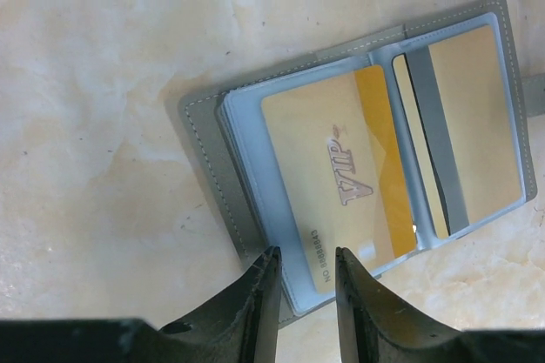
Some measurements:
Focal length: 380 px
Question: Suppose wrapping paper unrolled sideways across the frame reached the grey strip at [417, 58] first and the golden-tan VIP card at [327, 117] second. Which edge, right or left, did it start at?
Answer: Right

Question: Which border of the frame, left or right, lies furthest from the grey strip?
Answer: Left

Question: Sweeping a ruler's edge bottom-to-top across the picture, which object does it meet first, the golden-tan VIP card at [327, 117] or the grey strip?
Answer: The golden-tan VIP card

